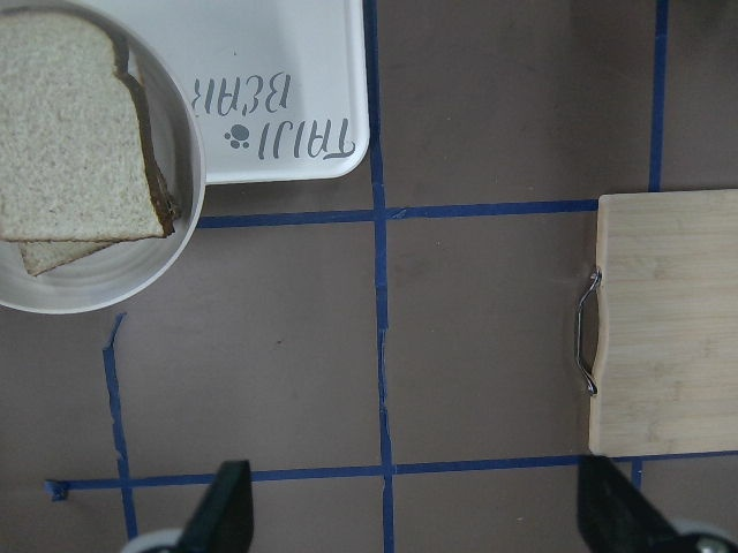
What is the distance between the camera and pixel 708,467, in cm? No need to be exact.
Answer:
Roughly 51 cm.
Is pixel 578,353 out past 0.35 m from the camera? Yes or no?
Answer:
Yes
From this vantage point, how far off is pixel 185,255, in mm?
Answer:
461 mm, roughly.
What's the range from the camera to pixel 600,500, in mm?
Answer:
It's about 131 mm away.
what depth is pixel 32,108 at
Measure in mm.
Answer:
It's about 278 mm away.
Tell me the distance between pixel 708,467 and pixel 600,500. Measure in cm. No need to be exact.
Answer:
Roughly 48 cm in a straight line.
